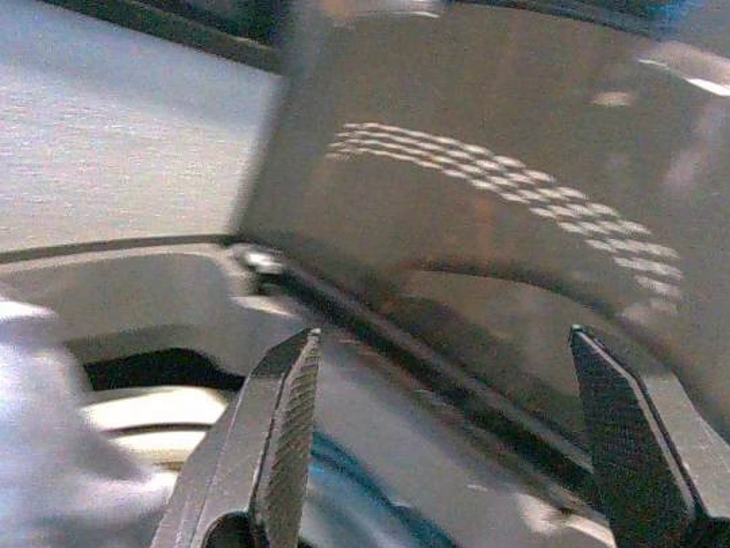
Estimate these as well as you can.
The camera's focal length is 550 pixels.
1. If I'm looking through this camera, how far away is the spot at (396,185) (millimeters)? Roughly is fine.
394mm
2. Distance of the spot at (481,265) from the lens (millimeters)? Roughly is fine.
358mm
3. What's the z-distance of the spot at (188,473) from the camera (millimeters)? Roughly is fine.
74mm
